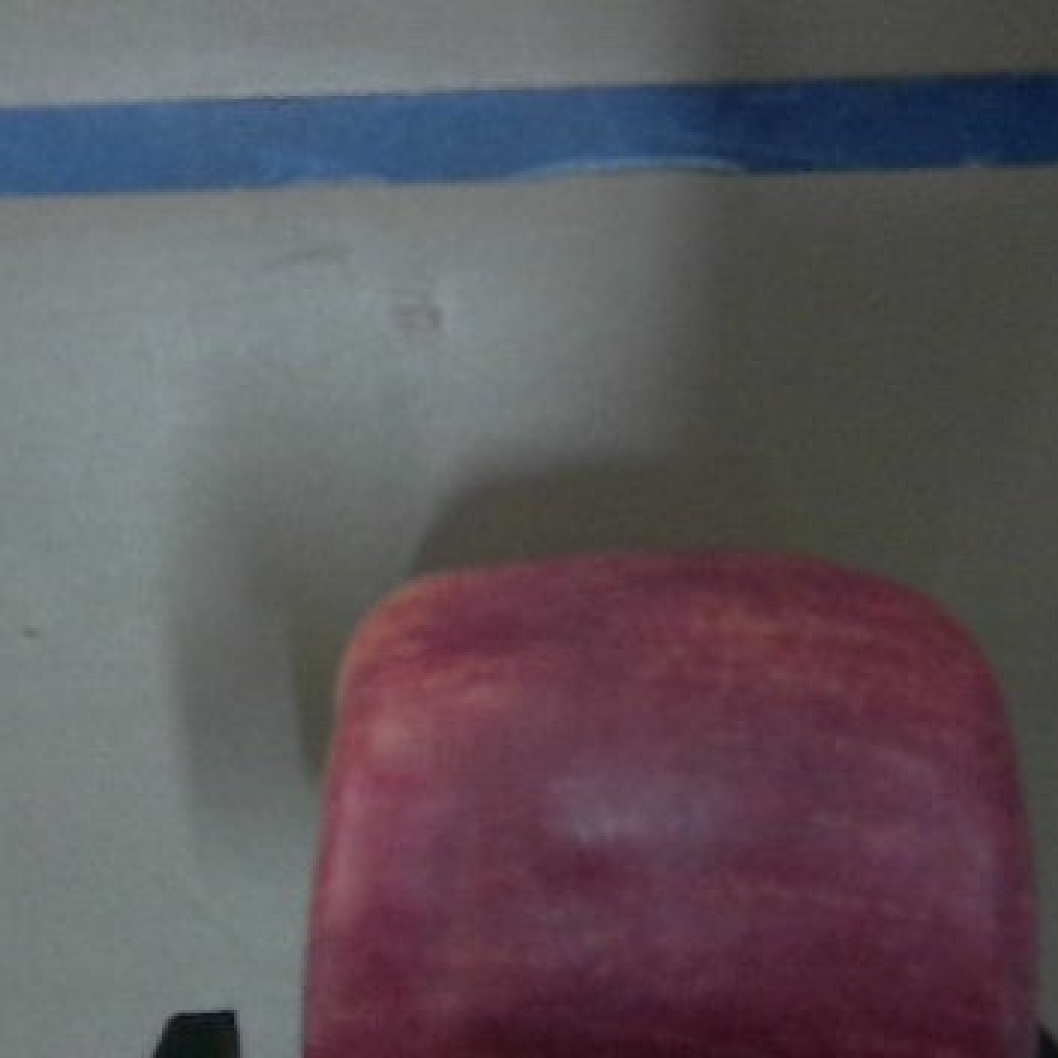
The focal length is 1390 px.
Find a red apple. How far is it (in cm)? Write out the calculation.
Pixel: (671, 951)
Edges: (314, 915), (1032, 915)
Size in pixels = 1032 - 314 = 718 px
Physical size: about 6.7 cm
Distance = focal length * physical size / size in pixels = 1390 * 6.7 / 718 = 13.0 cm
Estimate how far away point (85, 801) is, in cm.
18.4
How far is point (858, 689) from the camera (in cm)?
12.9
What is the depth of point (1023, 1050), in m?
0.127
